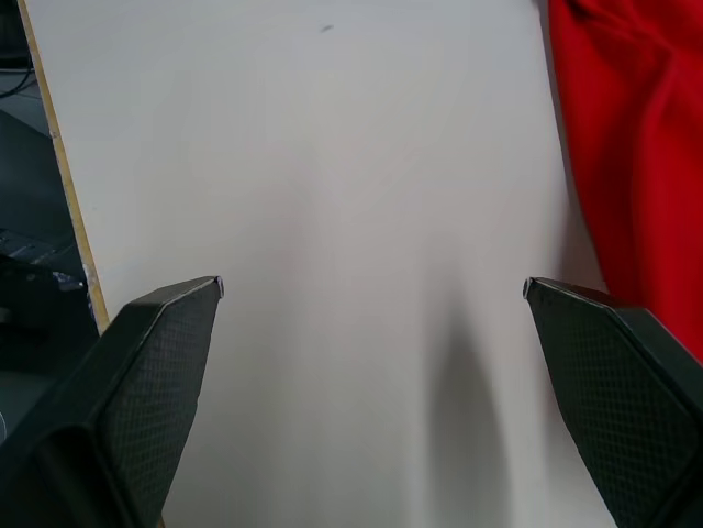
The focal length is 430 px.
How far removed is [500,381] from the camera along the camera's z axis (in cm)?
11.6

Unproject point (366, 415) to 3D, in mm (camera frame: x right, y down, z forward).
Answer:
(3, 40, 112)

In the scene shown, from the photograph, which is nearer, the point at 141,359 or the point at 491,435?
the point at 141,359

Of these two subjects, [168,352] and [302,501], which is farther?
[302,501]

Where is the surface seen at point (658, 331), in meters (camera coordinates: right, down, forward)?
(0.046, 0.011, 0.065)

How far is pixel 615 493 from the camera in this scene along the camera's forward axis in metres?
0.067

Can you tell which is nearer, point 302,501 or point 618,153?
point 302,501

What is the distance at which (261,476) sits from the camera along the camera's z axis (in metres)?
0.101

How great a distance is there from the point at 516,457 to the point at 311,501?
0.052 m

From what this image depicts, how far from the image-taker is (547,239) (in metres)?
0.142

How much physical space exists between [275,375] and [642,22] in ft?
0.790

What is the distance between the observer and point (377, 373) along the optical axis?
0.385ft

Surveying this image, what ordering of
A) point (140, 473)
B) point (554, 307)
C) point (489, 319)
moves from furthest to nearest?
point (489, 319) > point (554, 307) > point (140, 473)

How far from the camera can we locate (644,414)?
0.204 ft

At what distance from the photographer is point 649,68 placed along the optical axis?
0.188 m

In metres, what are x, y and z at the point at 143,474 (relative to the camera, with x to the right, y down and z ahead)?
(-0.031, 0.031, 0.062)

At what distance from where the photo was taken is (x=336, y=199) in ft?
0.479

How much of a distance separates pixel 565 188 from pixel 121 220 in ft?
0.498

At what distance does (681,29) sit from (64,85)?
0.281m

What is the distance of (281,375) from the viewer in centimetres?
11.4

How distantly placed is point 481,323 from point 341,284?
0.043 metres

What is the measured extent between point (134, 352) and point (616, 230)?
0.492 ft

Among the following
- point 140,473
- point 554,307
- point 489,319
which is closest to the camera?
point 140,473
